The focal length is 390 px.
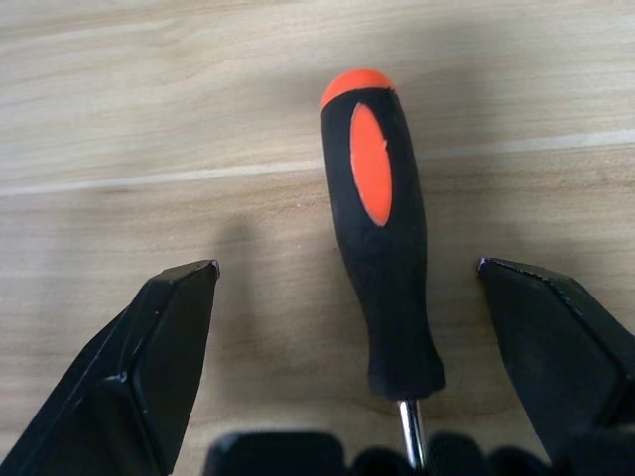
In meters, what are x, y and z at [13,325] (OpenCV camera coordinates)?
(-0.102, 0.029, 0.129)

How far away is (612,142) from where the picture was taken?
11.7 cm

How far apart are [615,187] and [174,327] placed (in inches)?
4.92

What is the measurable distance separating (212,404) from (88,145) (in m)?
0.110

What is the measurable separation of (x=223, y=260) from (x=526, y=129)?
0.341 feet

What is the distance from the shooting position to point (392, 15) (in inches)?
5.61

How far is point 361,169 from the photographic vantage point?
10.1 centimetres

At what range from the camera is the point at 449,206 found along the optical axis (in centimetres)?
11.8

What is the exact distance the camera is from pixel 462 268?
112mm

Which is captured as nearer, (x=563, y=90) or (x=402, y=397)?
(x=402, y=397)

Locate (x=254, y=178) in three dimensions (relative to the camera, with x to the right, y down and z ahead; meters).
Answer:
(-0.021, -0.021, 0.131)

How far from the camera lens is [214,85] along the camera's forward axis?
14.7 cm

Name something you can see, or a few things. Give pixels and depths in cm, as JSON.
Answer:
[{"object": "screwdriver", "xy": [382, 278], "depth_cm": 9.6}]

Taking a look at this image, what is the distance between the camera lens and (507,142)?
122 millimetres

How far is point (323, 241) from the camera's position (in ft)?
0.391

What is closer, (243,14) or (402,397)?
(402,397)

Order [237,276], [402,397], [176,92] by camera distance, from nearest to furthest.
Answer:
[402,397] < [237,276] < [176,92]

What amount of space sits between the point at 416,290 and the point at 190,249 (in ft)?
0.240
